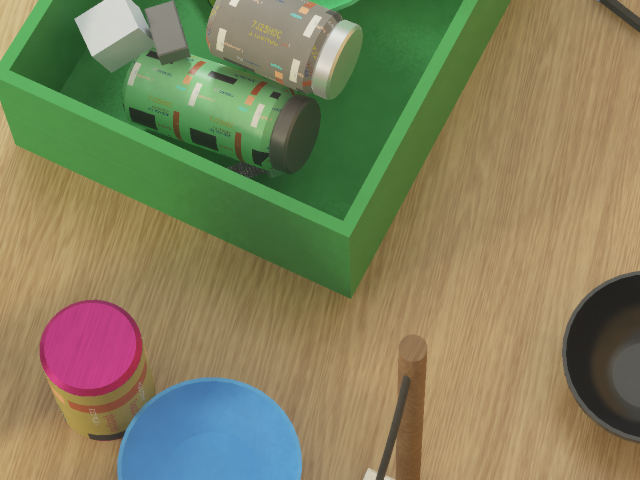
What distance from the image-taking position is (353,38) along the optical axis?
1641mm

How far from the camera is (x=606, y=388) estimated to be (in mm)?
1662

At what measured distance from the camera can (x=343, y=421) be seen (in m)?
1.662

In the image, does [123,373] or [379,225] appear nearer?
[123,373]

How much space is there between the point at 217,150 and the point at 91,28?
13.4cm

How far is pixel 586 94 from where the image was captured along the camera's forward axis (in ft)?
5.793

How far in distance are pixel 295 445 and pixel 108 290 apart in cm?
20.6

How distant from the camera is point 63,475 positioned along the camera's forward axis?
1650mm

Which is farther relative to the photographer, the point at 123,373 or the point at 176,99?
the point at 176,99

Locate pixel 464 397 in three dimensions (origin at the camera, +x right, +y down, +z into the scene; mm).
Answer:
(109, 119, 1667)

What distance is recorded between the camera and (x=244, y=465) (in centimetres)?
164.6

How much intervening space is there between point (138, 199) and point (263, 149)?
127 millimetres

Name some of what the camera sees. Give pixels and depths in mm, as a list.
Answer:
- jar (287, 42): 1628 mm

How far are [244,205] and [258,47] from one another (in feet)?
0.387

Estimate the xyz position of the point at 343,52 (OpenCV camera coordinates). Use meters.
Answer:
(0.017, -0.139, 1.631)

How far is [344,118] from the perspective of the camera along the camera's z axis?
1759 millimetres

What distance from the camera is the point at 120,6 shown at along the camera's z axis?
1.685 metres
